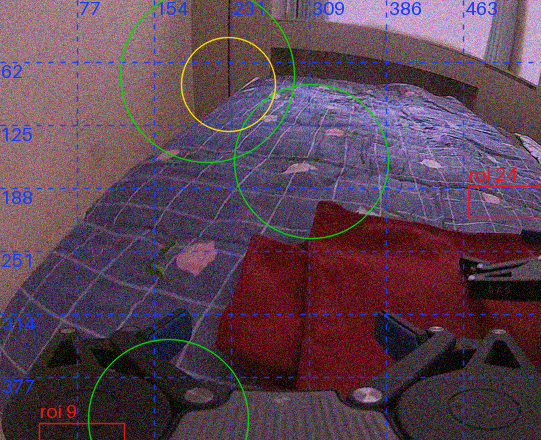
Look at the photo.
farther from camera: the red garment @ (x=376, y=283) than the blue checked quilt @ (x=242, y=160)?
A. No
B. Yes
A. No
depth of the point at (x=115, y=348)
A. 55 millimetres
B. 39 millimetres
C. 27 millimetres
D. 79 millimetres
D. 79 millimetres
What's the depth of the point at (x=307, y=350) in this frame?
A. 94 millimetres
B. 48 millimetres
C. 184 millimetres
C. 184 millimetres
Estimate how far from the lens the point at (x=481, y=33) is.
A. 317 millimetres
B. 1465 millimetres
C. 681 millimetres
B. 1465 millimetres
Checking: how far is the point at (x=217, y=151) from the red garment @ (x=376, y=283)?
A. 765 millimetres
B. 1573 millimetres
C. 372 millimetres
C. 372 millimetres
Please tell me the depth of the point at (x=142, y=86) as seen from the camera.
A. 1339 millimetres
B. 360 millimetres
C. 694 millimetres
A. 1339 millimetres
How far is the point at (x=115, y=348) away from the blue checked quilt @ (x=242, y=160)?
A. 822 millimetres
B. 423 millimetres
B. 423 millimetres
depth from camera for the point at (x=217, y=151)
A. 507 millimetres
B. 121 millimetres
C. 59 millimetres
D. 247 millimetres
A. 507 millimetres
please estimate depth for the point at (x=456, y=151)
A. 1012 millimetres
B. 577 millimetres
B. 577 millimetres
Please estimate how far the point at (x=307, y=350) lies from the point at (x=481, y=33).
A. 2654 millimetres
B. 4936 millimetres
A. 2654 millimetres
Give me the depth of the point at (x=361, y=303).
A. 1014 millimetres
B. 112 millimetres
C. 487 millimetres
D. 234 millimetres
D. 234 millimetres
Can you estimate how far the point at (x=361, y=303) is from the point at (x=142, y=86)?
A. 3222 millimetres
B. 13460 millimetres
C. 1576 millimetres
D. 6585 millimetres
C. 1576 millimetres
